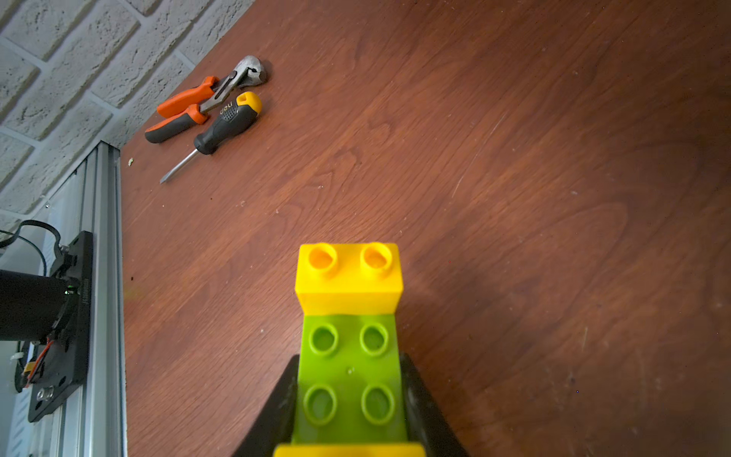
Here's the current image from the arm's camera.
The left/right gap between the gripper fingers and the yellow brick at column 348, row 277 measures 2 mm to the left.
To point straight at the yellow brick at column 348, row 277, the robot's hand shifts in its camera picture up.
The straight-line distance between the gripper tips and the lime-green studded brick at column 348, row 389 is 20 mm.
